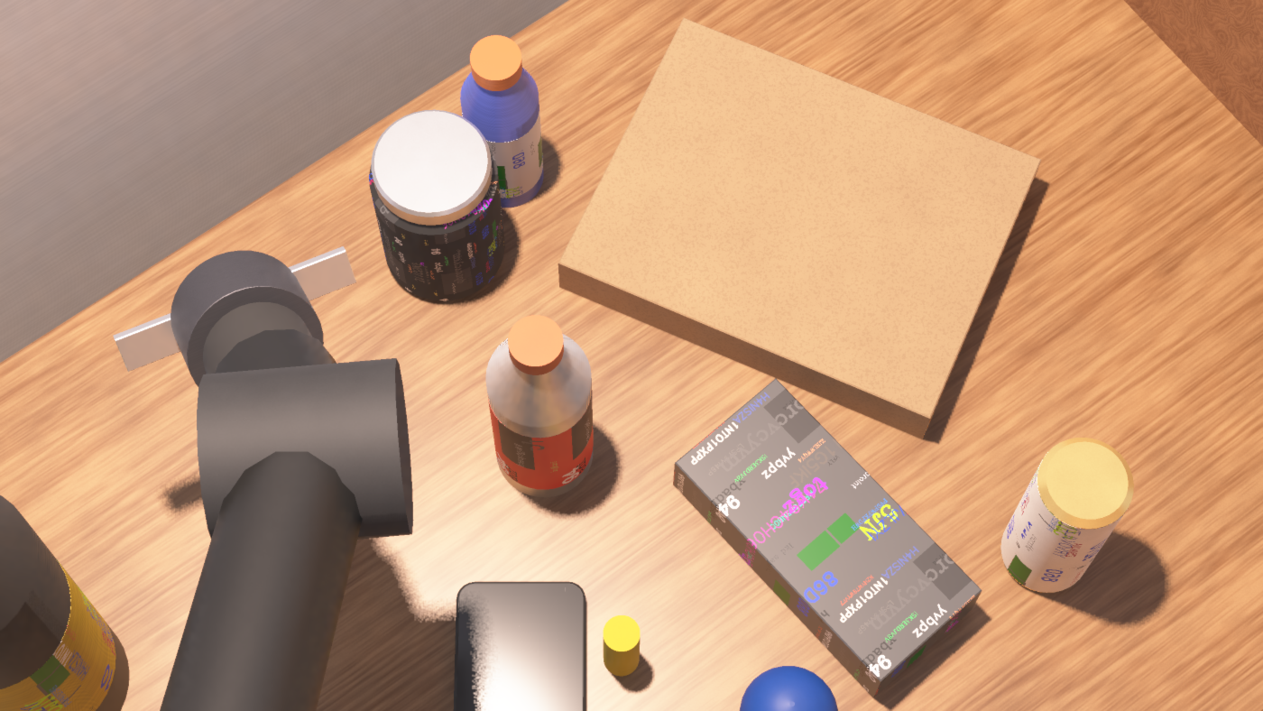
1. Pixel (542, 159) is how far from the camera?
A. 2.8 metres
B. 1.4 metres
B. 1.4 metres
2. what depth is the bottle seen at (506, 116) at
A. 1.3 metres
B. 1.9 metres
A. 1.3 metres
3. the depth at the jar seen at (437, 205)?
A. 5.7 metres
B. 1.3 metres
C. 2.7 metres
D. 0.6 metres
B. 1.3 metres
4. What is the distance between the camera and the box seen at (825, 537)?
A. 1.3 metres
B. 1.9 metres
A. 1.3 metres
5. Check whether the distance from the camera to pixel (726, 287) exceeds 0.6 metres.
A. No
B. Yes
B. Yes
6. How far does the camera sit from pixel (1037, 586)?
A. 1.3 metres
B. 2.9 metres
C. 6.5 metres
A. 1.3 metres
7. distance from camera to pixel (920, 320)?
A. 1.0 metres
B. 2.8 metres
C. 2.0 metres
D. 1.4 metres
D. 1.4 metres
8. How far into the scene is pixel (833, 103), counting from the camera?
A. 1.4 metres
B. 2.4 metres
A. 1.4 metres
